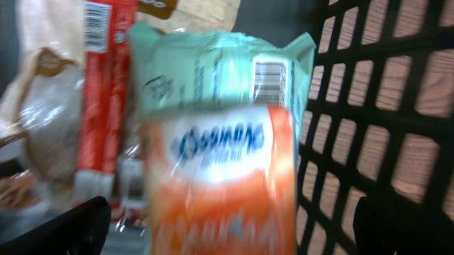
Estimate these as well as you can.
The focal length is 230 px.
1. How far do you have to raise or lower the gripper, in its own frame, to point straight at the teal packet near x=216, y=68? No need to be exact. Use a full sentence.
The gripper's vertical error to the teal packet near x=216, y=68, expressed in its own frame, is 5 cm up.
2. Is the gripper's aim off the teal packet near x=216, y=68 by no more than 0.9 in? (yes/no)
No
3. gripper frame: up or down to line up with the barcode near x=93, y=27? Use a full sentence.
In gripper coordinates, the vertical direction toward the barcode near x=93, y=27 is up.
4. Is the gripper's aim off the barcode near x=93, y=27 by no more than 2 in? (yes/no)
No
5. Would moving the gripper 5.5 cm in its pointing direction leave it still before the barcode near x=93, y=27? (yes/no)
Yes
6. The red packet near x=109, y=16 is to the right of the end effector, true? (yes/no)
No
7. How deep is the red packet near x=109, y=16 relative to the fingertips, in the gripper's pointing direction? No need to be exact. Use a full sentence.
The axial distance from the jaws to the red packet near x=109, y=16 is 10 cm.
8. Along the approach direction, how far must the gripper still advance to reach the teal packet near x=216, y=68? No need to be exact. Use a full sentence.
For the fingertips to be even with the teal packet near x=216, y=68, the arm must advance 2 cm.
